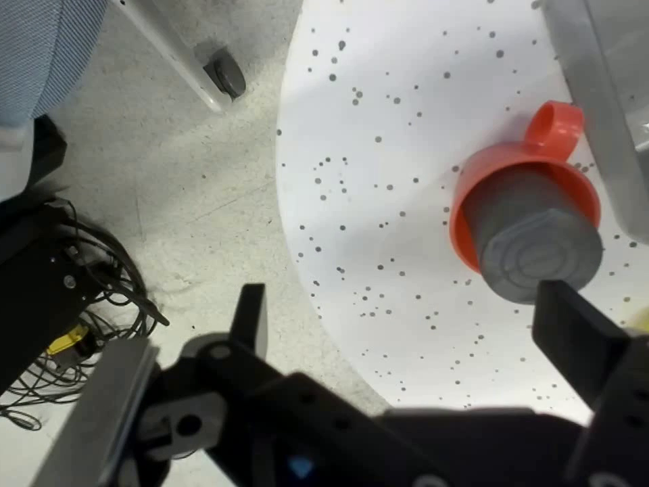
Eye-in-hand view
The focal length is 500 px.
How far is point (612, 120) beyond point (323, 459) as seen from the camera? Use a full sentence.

The depth gap between point (323, 459) and the farther point (612, 120) is 125 mm.

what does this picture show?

a gripper's view looking down at a white speckled table with an orange mug that has a gray cylindrical object sitting in it.

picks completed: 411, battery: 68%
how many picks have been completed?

411 picks

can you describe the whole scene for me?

a dark gripper reaches in from the bottom over a rounded white table with dark speckles, where an orange mug holds a gray cylindrical object. a gray container sits along the right edge. on the left there's a pale floor with tangled black cables and some blue-gray fabric in the top corner.

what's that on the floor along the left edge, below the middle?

it's a tangle of black cables.

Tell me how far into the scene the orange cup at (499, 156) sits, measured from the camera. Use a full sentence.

Measured from the camera, the orange cup at (499, 156) is 203 mm away.

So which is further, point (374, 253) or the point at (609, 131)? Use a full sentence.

Checking point (374, 253) against the point at (609, 131), the farther from the camera turns out to be point (374, 253).

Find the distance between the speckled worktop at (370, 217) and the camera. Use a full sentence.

The distance between the lens and the speckled worktop at (370, 217) is 258 mm.

